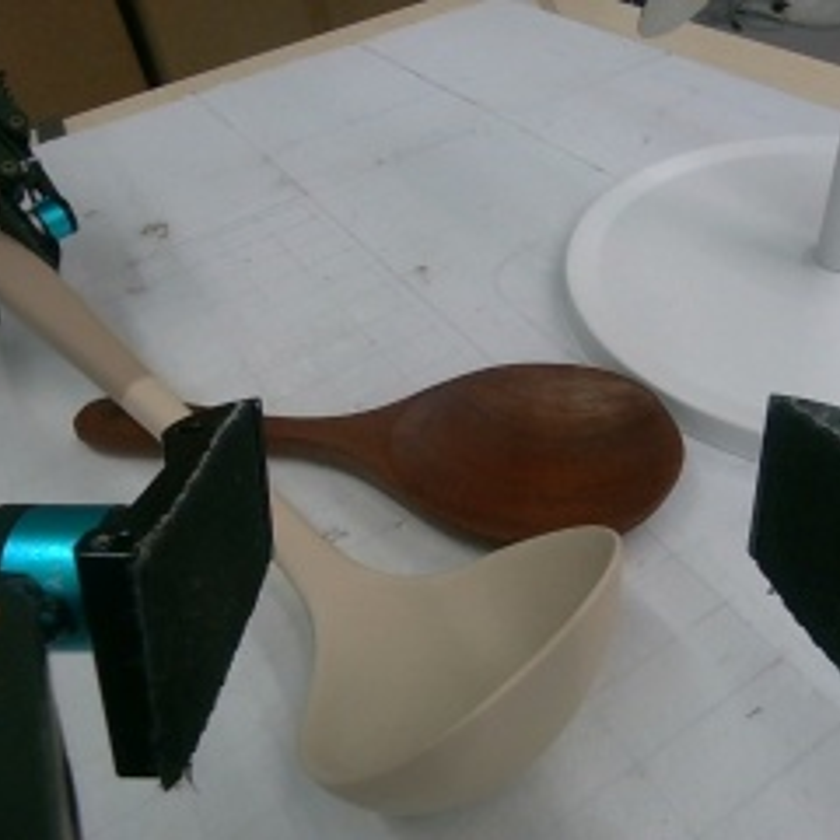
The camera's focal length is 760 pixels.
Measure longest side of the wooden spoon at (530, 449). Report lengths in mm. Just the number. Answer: 106
